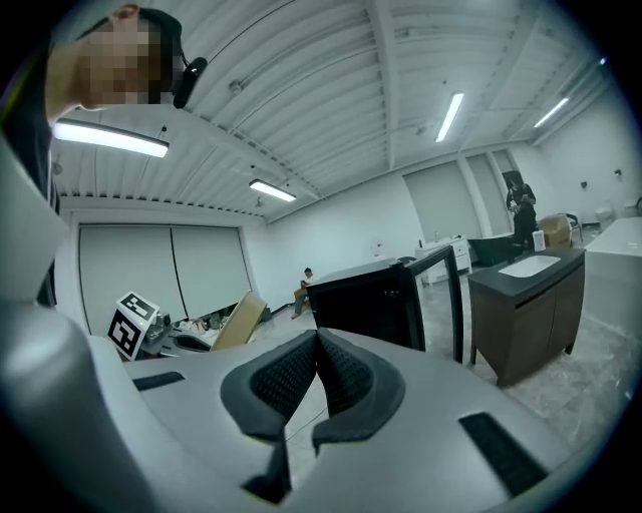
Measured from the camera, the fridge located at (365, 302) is 2 ft away.
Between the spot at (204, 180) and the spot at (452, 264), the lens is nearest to the spot at (452, 264).
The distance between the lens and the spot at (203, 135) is 4 ft.
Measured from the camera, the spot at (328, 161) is 9 ft away.
